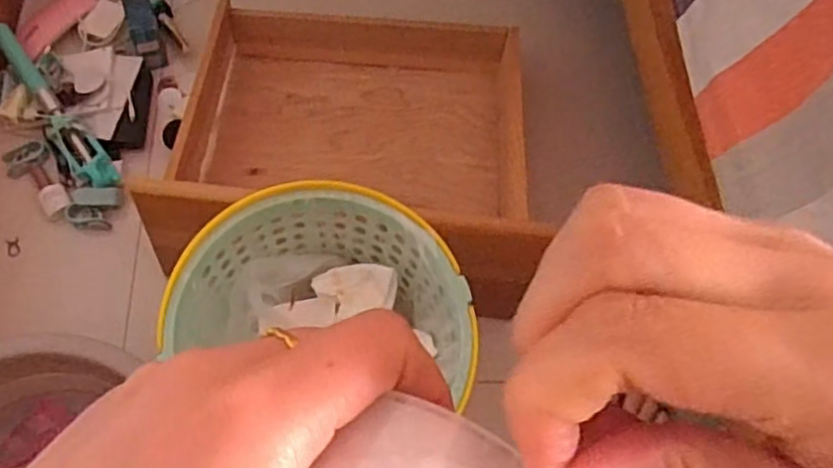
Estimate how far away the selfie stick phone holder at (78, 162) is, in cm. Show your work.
Edges: (54, 115), (106, 187)
Physical size ≈ 10.2 cm
Apparent size = sqrt((106 - 54)^2 + (187 - 115)^2) = 89 px
Focal length ≈ 690 px
Distance from the camera = focal length * physical size / apparent size = 690 * 10.2 / 89 = 79.1 cm
